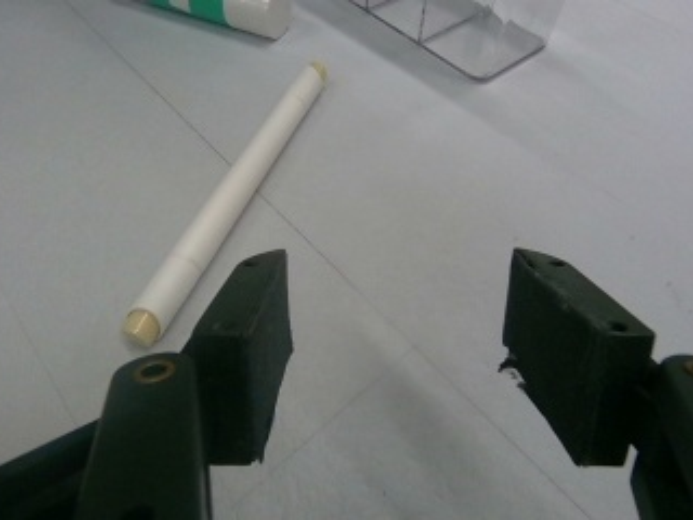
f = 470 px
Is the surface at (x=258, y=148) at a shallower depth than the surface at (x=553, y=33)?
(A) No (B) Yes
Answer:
B
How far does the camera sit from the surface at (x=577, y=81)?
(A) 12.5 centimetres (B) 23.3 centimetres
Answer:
B
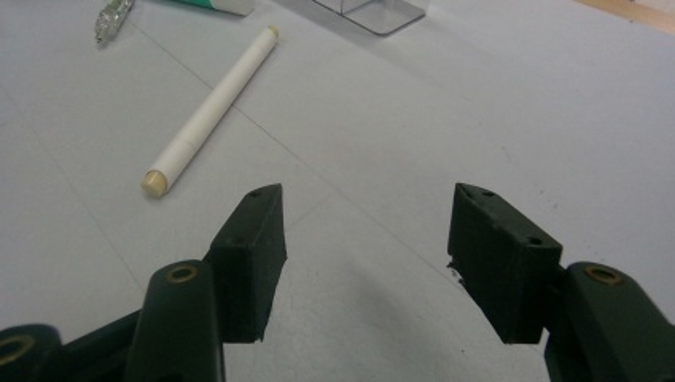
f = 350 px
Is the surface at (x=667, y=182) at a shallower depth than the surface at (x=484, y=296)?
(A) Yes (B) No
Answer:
B
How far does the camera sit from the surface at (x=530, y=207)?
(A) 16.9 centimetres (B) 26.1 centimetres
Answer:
A
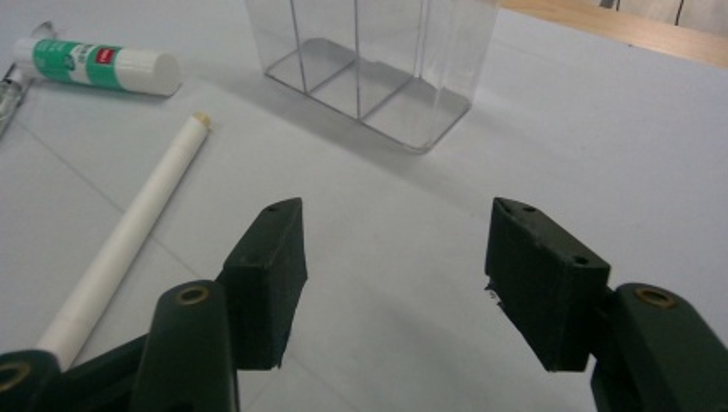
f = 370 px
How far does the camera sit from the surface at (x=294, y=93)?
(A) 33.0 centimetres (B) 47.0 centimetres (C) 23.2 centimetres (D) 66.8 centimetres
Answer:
C
